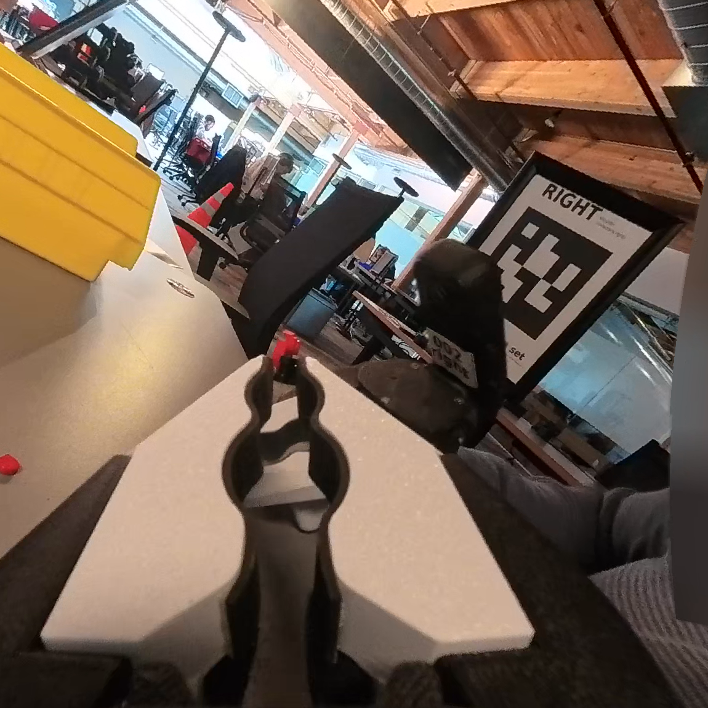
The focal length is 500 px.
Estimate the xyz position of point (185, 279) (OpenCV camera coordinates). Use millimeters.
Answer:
(-211, -87, 604)

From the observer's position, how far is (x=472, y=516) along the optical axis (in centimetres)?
8.3

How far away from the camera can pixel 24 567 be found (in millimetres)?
64

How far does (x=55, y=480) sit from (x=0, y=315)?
13.2 cm

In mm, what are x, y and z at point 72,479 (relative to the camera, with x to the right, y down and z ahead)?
(-119, 54, 191)

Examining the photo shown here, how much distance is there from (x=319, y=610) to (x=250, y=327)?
104.0 centimetres

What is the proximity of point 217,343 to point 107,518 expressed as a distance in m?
0.409

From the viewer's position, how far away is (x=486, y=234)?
87.5 centimetres

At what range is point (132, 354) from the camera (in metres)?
0.329

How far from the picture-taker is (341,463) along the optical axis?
0.094m

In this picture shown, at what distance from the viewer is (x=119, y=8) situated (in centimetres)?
98.6

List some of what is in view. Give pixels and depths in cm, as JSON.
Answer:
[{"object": "framed marker sign", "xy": [558, 281], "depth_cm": 79.6}]

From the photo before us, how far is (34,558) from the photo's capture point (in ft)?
0.215

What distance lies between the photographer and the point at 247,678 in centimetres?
16.5
